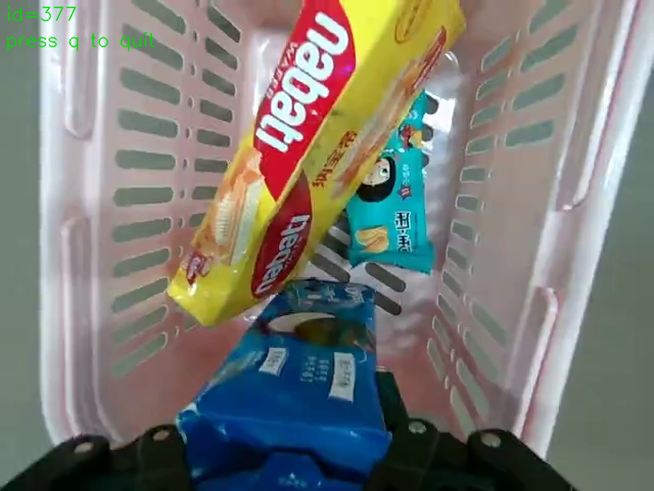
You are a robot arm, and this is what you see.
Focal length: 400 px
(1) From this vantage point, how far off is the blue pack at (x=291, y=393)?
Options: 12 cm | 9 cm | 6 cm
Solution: 12 cm
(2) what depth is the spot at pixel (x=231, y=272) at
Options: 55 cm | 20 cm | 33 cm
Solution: 20 cm
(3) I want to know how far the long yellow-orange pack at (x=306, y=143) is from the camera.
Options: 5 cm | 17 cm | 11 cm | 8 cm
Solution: 17 cm
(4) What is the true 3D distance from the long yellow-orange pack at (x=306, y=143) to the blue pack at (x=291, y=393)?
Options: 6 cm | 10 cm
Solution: 10 cm
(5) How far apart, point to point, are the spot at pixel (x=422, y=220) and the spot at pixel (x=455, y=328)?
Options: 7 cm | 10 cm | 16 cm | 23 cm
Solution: 7 cm
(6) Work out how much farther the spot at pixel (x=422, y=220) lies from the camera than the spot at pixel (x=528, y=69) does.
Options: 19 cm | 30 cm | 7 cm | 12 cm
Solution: 7 cm
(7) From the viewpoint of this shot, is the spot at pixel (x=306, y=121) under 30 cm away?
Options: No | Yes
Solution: Yes
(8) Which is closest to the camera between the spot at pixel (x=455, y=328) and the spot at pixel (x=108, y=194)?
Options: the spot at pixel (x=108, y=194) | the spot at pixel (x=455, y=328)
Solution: the spot at pixel (x=108, y=194)
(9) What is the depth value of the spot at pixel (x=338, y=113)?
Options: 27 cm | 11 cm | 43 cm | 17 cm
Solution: 17 cm
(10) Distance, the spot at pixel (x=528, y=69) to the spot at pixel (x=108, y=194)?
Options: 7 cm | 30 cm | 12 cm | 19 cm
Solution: 19 cm
